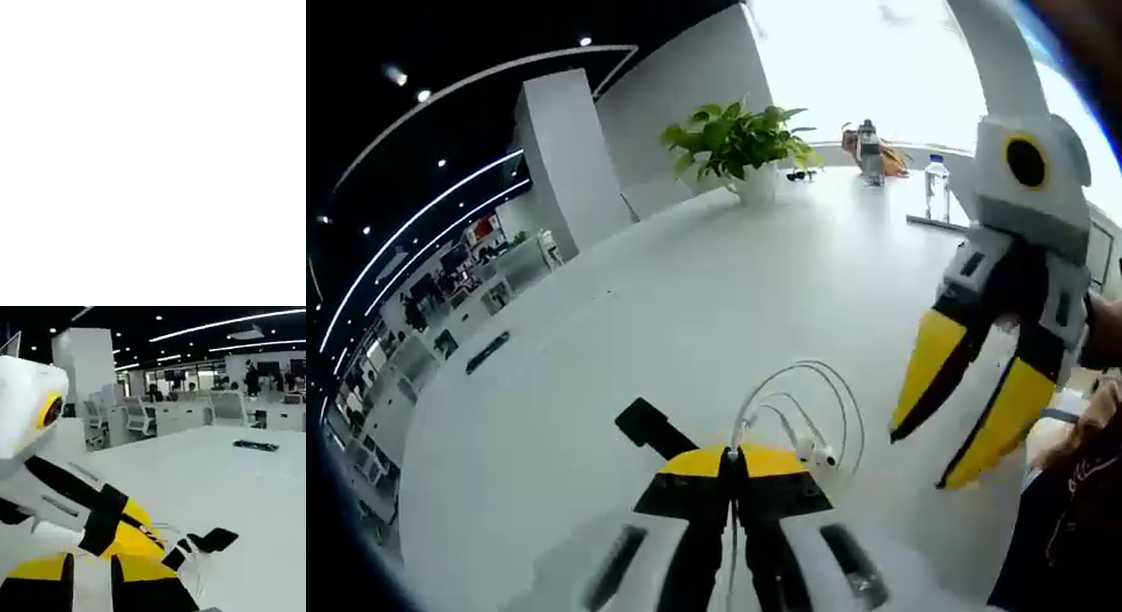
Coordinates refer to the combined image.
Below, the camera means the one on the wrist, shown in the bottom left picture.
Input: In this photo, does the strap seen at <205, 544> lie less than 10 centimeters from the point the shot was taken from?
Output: no
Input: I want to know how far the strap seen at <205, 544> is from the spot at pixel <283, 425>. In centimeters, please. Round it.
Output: 232 centimeters
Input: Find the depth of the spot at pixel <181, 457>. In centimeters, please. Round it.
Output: 69 centimeters
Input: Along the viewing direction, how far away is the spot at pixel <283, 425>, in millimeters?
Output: 2188 millimeters
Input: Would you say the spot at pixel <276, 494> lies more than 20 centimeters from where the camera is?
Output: yes
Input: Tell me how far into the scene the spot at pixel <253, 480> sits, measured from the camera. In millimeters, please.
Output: 484 millimeters
